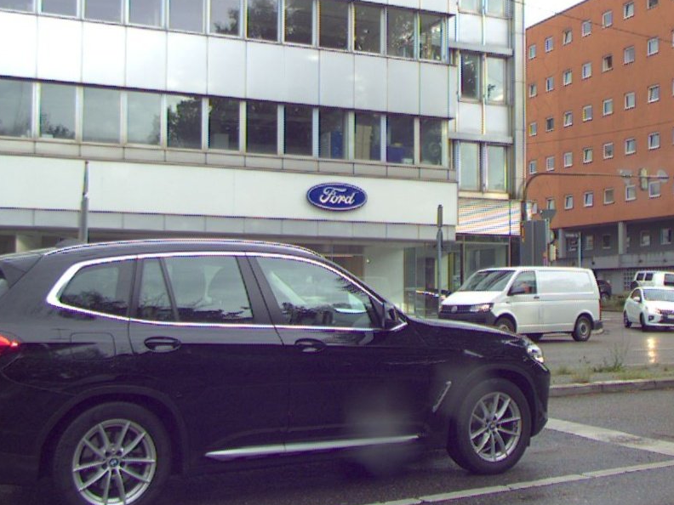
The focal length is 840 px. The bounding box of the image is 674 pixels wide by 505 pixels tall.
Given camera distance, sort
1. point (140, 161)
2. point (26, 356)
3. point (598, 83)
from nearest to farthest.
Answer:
point (26, 356) < point (140, 161) < point (598, 83)

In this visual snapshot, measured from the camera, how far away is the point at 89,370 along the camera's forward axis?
4.79 meters

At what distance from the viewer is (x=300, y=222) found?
26868mm

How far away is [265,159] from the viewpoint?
26.4m

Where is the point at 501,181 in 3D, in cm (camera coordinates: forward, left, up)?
(3457, -673, 279)

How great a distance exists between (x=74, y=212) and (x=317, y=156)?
25.7 feet

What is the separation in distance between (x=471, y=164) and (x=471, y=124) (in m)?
1.60

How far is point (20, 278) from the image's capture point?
478 centimetres

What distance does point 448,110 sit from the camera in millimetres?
29089

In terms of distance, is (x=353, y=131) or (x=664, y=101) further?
(x=664, y=101)

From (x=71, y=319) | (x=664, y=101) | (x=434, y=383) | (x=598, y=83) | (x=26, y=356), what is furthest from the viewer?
(x=598, y=83)

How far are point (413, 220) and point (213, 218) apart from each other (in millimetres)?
6944

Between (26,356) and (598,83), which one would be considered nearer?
(26,356)

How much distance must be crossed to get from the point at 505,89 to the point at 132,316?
3148cm

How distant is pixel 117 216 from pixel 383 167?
8.95m

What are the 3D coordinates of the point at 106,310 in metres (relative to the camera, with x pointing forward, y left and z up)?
(4.95, 1.37, -0.34)

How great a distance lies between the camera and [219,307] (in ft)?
18.1

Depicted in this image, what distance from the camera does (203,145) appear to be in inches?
1009

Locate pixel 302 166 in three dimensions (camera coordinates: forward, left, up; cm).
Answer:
(2684, 114, 266)

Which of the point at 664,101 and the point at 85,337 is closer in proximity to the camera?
the point at 85,337

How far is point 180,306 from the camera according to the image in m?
6.30

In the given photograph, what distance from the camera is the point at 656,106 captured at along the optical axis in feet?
235

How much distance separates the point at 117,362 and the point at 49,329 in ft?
1.41
